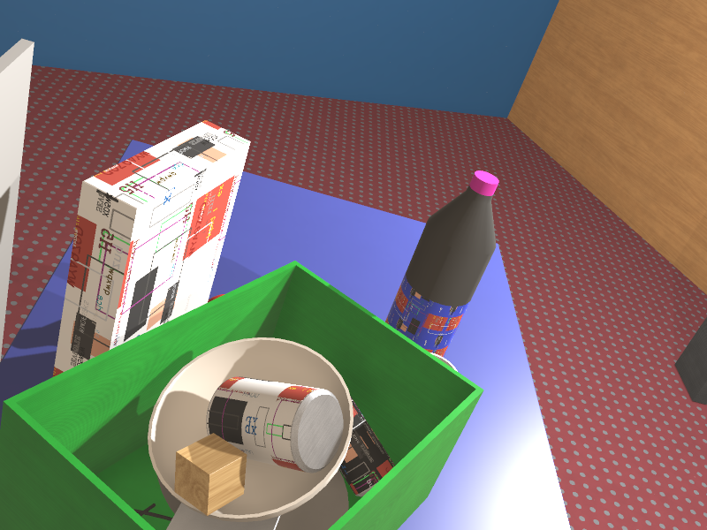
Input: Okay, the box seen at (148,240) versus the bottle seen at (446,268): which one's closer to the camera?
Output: box
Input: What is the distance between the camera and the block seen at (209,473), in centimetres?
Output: 68.7
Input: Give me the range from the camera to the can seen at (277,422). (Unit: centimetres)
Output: 71.5
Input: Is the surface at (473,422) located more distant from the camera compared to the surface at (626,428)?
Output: nope
